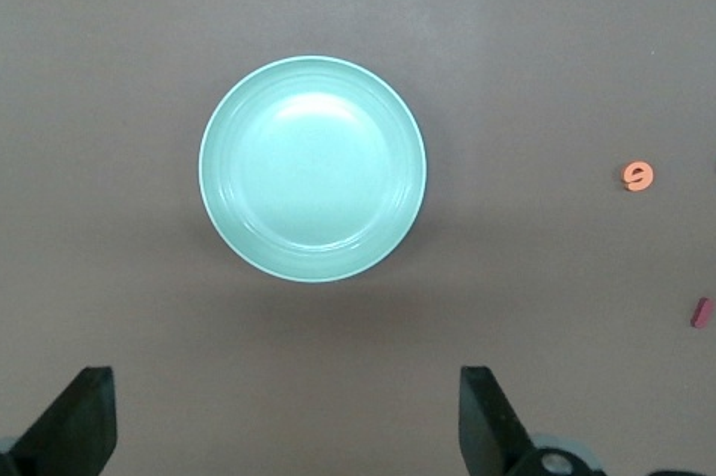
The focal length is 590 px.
Give the along-axis distance from the fingertip plane to the plate at (312, 148). (Unit: centimetres) A rough figure will do.
Answer: about 37 centimeters
